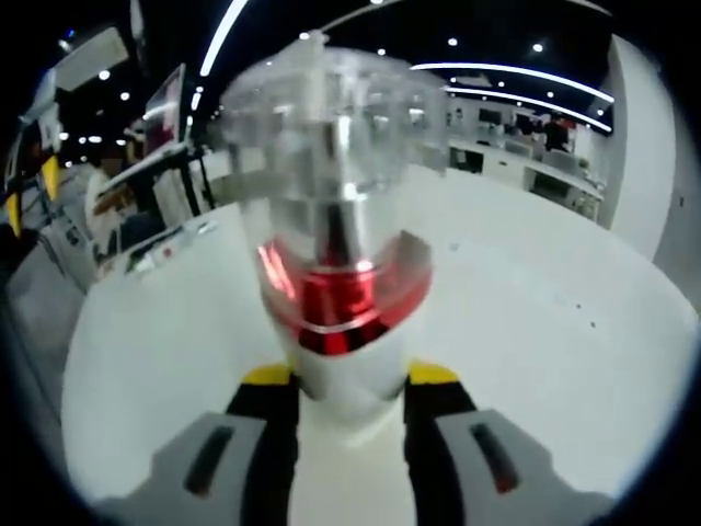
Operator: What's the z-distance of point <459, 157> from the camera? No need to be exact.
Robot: 267 cm
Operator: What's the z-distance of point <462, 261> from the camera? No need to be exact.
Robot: 27 cm
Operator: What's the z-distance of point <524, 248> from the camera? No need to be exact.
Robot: 29 cm
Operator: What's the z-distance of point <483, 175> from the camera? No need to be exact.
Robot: 172 cm
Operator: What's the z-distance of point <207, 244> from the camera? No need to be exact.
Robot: 34 cm
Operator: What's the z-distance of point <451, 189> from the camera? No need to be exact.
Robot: 53 cm
